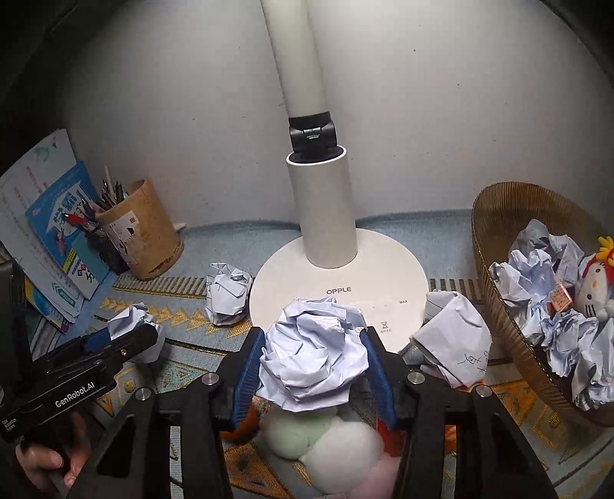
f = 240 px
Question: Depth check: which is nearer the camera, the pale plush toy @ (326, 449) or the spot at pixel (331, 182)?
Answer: The pale plush toy @ (326, 449)

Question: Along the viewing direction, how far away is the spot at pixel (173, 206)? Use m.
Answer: 0.303 meters

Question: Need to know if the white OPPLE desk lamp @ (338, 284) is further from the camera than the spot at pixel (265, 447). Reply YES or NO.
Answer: YES

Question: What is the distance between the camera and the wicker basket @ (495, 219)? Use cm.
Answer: 19.3 centimeters

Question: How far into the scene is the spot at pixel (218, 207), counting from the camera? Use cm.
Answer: 29.3 centimeters

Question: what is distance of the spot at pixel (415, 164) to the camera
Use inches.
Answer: 8.2 inches

